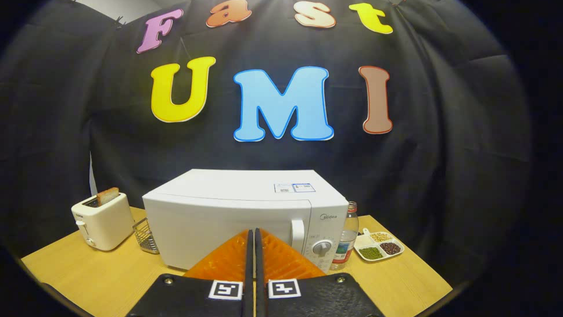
Calculate the distance from the white microwave @ (239, 218) to the white toaster @ (101, 221). I need it in meters. Format: JSON
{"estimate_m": 0.425}
What's the as-the-crow-flies distance from the plastic bottle @ (347, 235) to the point at (191, 225)? I need it in meters. Format: JSON
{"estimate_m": 0.313}
Calculate the distance from the point at (255, 54) to the point at (394, 49). I need it in meters. Format: JSON
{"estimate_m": 0.628}
Would the white microwave @ (239, 218) be farther from the viewpoint than the plastic bottle @ (347, 235)? Format: JSON
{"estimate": false}
